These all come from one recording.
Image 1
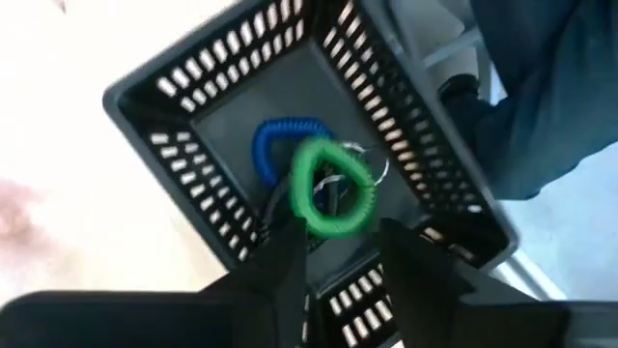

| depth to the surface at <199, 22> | 19.4 cm. |
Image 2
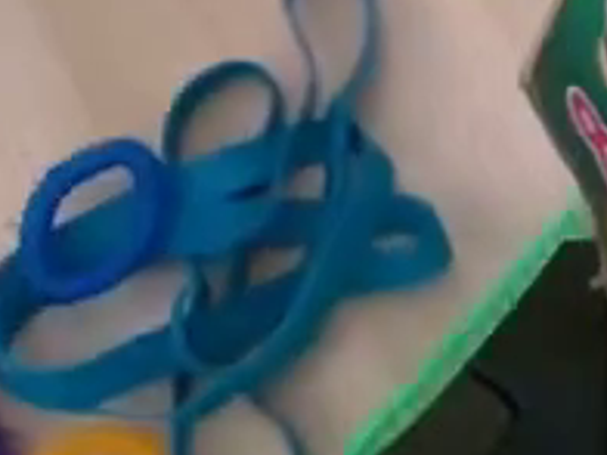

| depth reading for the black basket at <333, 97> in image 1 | 21.7 cm. |
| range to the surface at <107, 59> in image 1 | 18.5 cm. |
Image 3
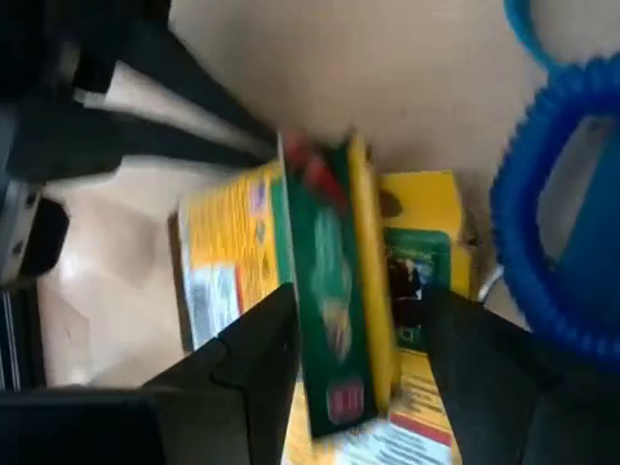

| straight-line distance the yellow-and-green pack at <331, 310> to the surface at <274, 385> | 2.9 cm. |
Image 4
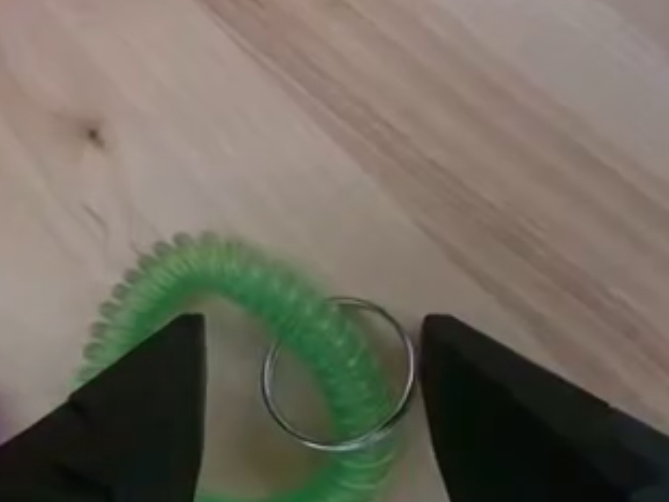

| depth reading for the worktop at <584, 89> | 12.8 cm. |
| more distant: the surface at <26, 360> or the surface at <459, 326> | The surface at <26, 360>. |
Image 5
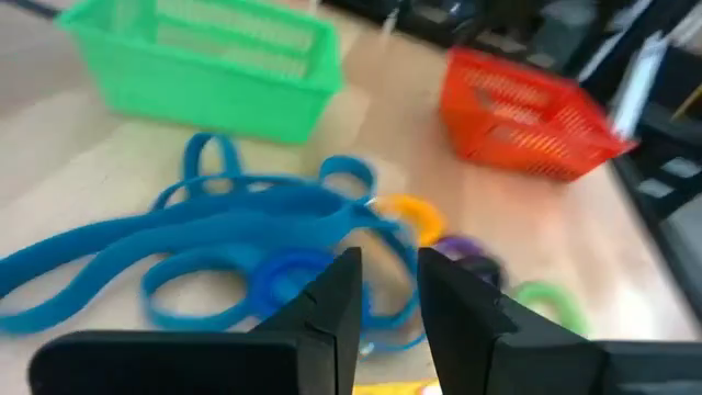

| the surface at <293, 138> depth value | 31.1 cm. |
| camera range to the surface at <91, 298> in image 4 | 13.0 cm. |
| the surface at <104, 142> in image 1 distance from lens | 18.7 cm. |
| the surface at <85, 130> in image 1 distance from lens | 18.5 cm. |
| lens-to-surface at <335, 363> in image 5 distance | 5.8 cm. |
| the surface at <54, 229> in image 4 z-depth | 13.2 cm. |
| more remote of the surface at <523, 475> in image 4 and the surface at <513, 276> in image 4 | The surface at <513, 276> in image 4. |
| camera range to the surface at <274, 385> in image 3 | 7.6 cm. |
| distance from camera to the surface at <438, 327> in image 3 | 9.3 cm. |
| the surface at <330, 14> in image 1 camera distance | 17.7 cm. |
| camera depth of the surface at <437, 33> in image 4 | 13.1 cm. |
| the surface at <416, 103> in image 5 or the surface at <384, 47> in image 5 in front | The surface at <416, 103> in image 5. |
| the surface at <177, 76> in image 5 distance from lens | 25.6 cm. |
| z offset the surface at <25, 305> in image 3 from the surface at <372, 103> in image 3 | 25.2 cm. |
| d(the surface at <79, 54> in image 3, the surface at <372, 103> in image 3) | 8.9 cm. |
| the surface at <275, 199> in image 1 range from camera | 20.3 cm. |
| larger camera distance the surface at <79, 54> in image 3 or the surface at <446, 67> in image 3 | The surface at <79, 54> in image 3. |
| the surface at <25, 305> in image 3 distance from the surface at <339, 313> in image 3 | 37.7 cm. |
